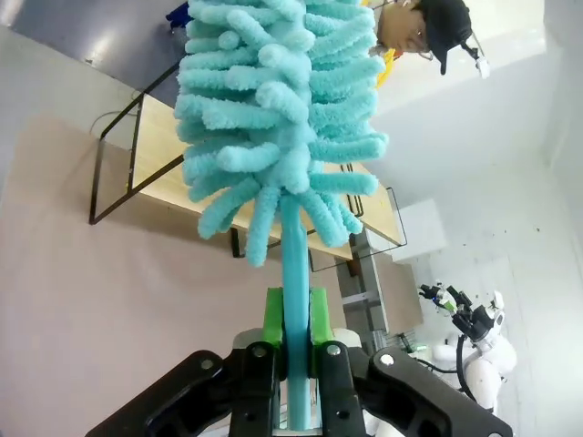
estimated depth of the duster at 278,119	102 mm
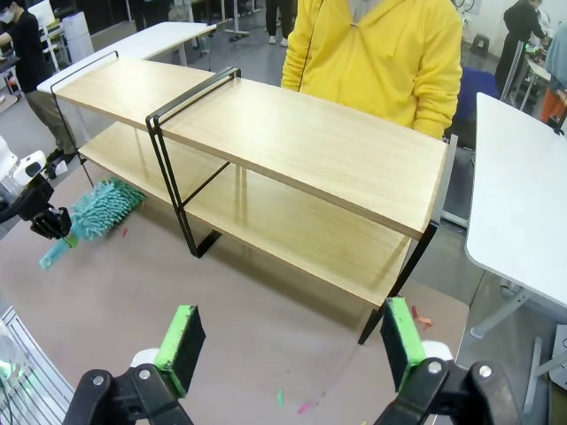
estimated depth of the spot at 273,384	527 mm
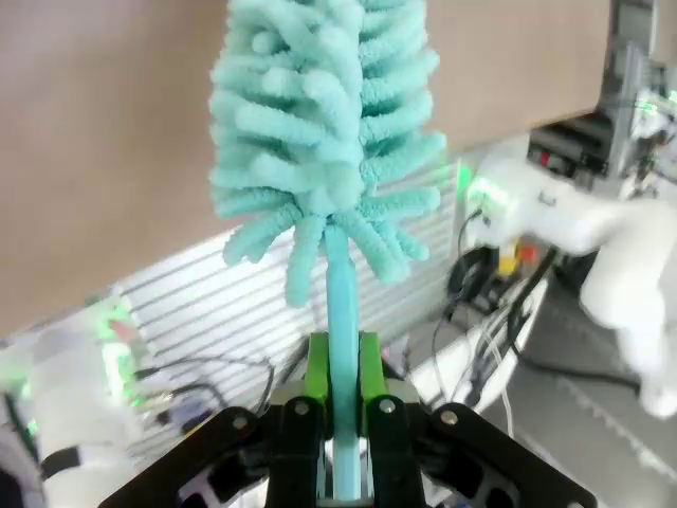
estimated depth of the teal fluffy duster at 317,137	102 mm
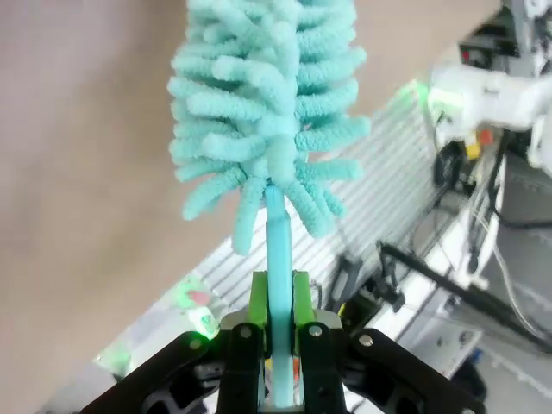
estimated depth of the spot at 46,210	204 mm
